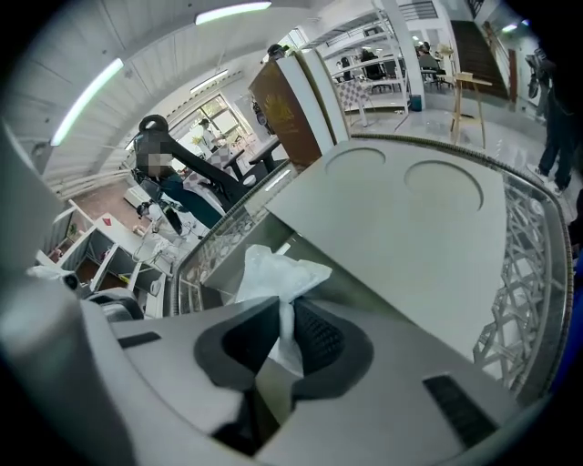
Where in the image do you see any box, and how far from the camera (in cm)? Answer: (401, 227), 8.8 cm
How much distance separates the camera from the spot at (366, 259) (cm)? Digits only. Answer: 8.9
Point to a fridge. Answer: not in this picture
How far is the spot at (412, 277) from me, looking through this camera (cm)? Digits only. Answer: 6.7
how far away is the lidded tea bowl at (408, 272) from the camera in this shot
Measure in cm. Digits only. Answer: no lidded tea bowl visible
